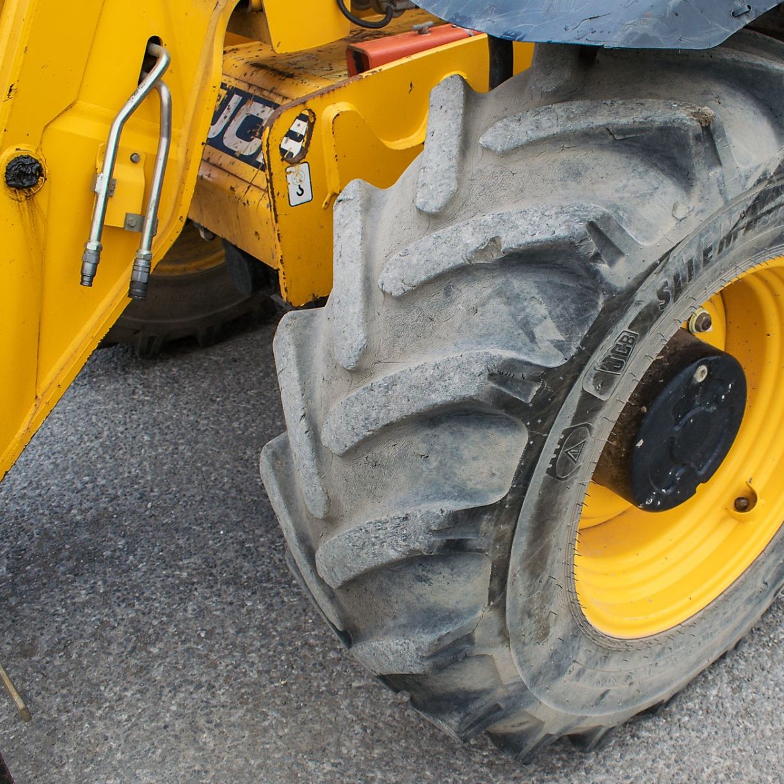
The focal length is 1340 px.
<question>Camera distance of the metal hydraulic pipe at x=109, y=161?
A. 6.24 metres
B. 3.33 metres
C. 1.78 metres</question>
<answer>C</answer>
<question>Pixel x=143, y=107 vs the yellow wheel rim: is the first one farther from the camera?
A. Yes
B. No</question>
<answer>B</answer>
<question>Is pixel x=487, y=484 farther from the camera than the black hub cap, or is it the other way around?
A. pixel x=487, y=484
B. the black hub cap</question>
<answer>B</answer>
<question>How far does the camera sit from the large treaded tire at x=531, y=343?
A. 2.65 metres
B. 1.60 metres</question>
<answer>B</answer>
<question>How distant is the yellow wheel rim at x=753, y=471 from the metal hydraulic pipe at x=109, y=161?
A. 1.17 metres
B. 0.75 metres</question>
<answer>A</answer>
